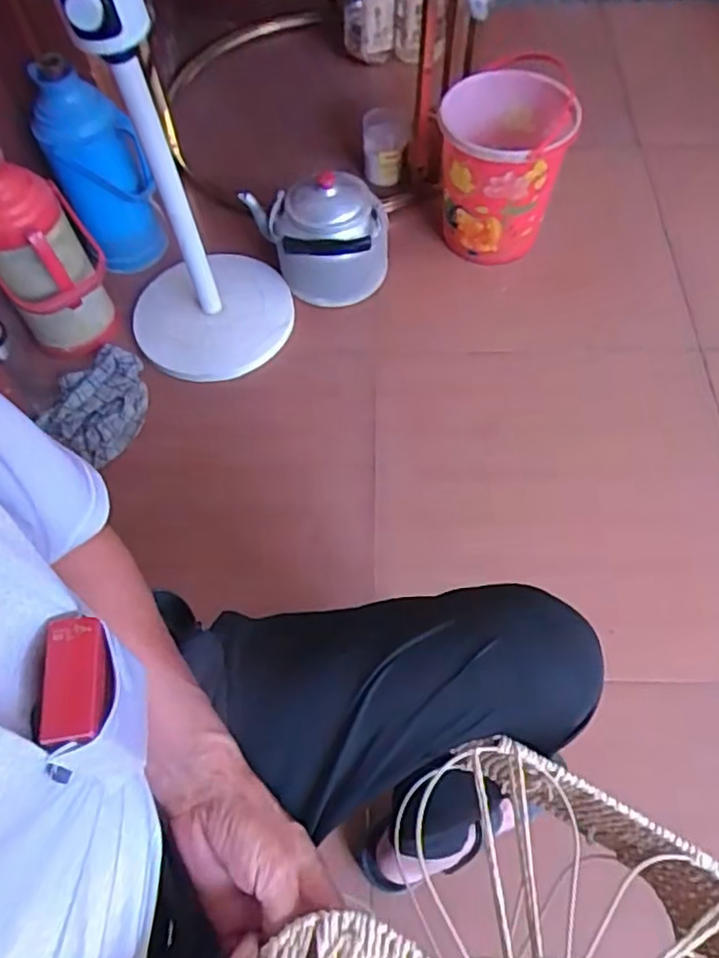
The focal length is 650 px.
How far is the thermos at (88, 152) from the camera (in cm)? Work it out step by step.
Edges: (45, 55), (151, 266)
Actual span across the view ≈ 41.0 cm
Span in the image = √((151 − 45)² + (266 − 55)²) = 236 px
Depth = focal length × actual span ÷ span in the image = 650 × 41.0 ÷ 236 = 112.9 cm
